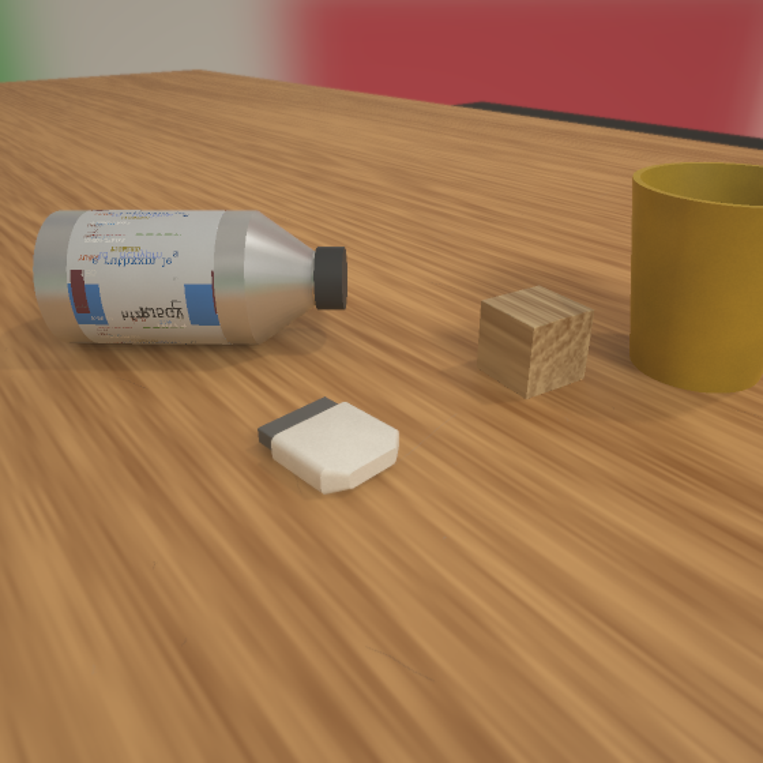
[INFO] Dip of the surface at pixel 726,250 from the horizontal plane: 82 degrees
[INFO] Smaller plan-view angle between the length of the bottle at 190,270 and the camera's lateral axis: 2 degrees
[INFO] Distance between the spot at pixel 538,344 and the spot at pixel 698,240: 2.8 in
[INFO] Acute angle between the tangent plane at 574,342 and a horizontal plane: 90 degrees
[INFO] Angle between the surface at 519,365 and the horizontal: 90 degrees
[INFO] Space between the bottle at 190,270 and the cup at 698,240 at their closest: 5.0 in
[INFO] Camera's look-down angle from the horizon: 29 degrees
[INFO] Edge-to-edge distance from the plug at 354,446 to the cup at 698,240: 4.9 in
